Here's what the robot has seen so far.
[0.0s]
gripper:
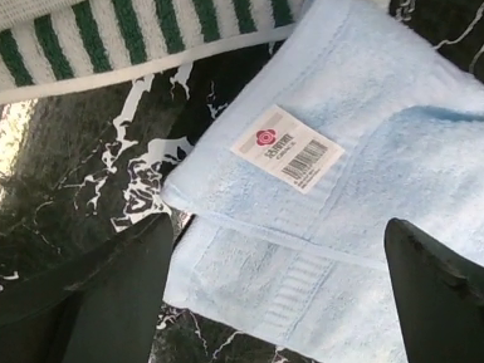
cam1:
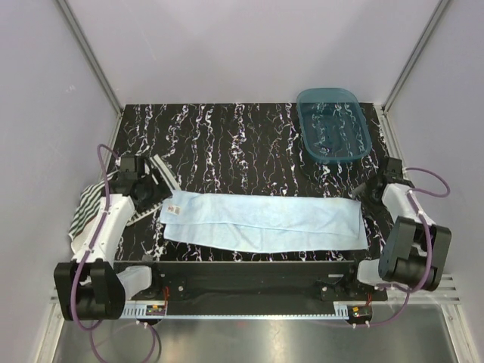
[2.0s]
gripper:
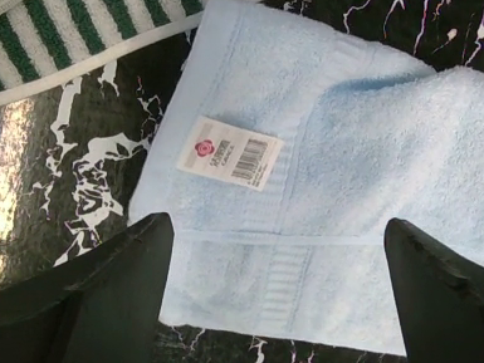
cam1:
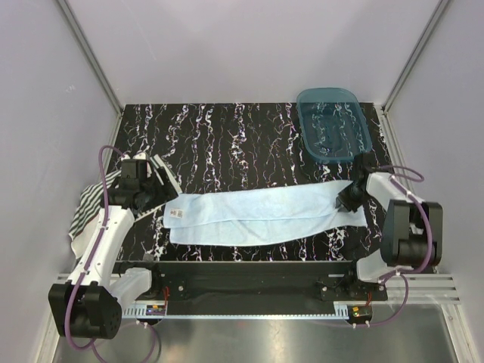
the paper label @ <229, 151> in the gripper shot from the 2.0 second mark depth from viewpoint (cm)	24.1
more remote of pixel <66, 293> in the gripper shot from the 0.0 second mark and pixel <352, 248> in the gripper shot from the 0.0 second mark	pixel <352, 248> in the gripper shot from the 0.0 second mark
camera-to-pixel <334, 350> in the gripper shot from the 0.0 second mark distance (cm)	29.4
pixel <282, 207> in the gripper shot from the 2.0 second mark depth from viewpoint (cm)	25.8
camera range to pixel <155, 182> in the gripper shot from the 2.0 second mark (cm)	23.9
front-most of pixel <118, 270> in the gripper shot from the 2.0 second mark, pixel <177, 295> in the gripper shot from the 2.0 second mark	pixel <118, 270> in the gripper shot from the 2.0 second mark
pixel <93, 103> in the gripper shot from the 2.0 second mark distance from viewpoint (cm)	24.0
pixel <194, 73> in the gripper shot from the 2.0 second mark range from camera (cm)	22.3
